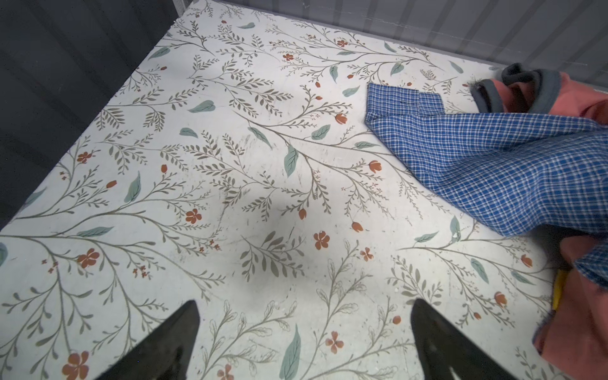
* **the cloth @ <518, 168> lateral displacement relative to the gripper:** 0.205 m right
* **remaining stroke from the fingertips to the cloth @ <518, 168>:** 0.124 m
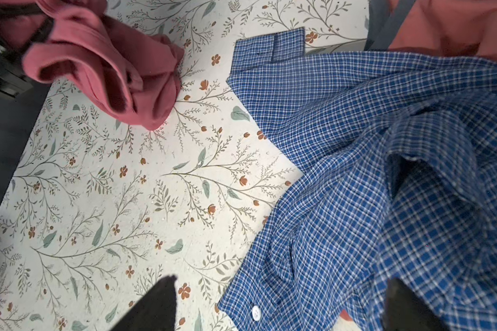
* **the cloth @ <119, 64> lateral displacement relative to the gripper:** 0.169 m left
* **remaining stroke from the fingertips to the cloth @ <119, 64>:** 0.234 m
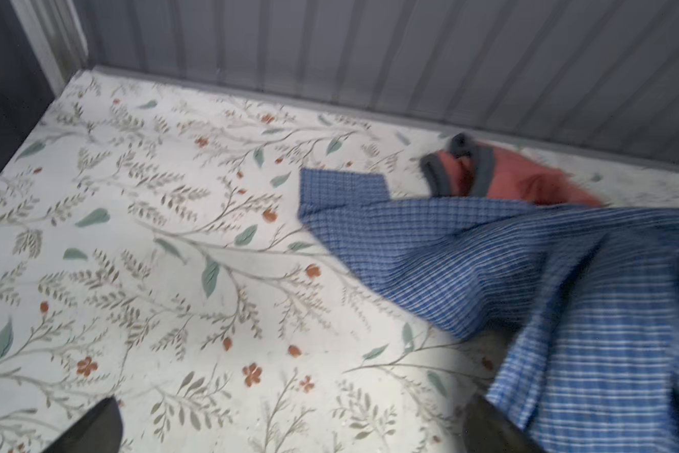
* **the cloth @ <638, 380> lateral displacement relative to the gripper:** 0.203 m right
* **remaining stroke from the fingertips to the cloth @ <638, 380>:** 0.074 m
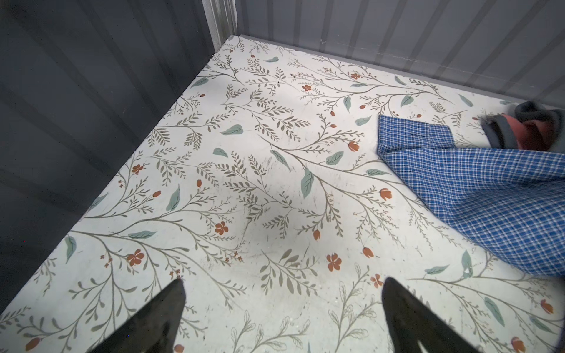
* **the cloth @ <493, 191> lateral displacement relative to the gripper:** 0.248 m right
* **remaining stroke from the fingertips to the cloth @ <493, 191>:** 0.133 m
